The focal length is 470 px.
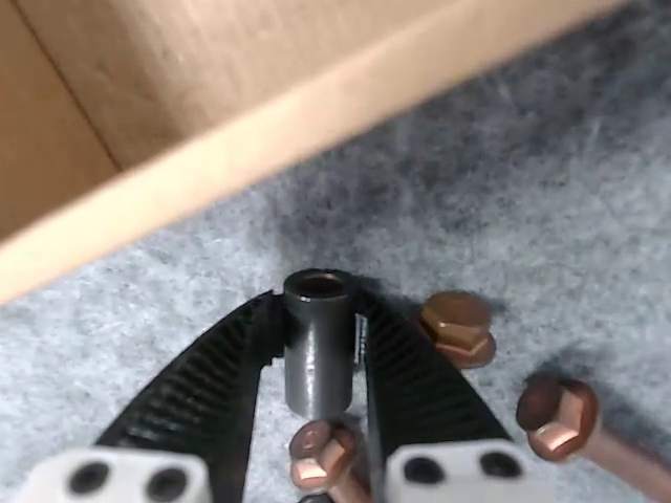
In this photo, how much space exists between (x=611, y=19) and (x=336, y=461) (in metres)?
0.112

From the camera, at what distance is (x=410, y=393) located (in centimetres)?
9.2

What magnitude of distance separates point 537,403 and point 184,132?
0.322 feet

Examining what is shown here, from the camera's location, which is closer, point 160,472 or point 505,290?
point 160,472

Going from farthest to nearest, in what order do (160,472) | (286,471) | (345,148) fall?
(286,471) → (345,148) → (160,472)

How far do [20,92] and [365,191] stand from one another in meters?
0.069

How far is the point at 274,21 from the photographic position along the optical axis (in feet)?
0.290

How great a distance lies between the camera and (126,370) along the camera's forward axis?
4.94 inches

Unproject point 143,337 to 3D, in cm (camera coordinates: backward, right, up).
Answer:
(-12.1, -4.7, -2.3)

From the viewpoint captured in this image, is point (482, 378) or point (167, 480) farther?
point (482, 378)

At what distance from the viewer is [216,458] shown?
81 mm

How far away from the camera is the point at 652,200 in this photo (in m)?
0.094

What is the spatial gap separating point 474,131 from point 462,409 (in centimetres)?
5.3

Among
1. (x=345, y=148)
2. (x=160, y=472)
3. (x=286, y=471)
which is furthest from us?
(x=286, y=471)

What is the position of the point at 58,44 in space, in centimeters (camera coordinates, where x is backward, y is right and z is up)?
(-9.6, -5.4, 4.0)

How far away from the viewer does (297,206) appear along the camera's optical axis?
10.2 centimetres

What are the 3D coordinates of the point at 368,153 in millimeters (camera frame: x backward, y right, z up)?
(-96, 8, 19)

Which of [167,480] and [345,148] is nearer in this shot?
[167,480]

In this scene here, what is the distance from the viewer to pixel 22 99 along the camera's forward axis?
0.298ft

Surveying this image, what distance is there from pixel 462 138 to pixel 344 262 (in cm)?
3.6

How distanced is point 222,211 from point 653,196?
3.43 inches

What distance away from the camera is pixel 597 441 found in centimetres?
10.5

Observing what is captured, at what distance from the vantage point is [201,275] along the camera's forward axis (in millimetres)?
111
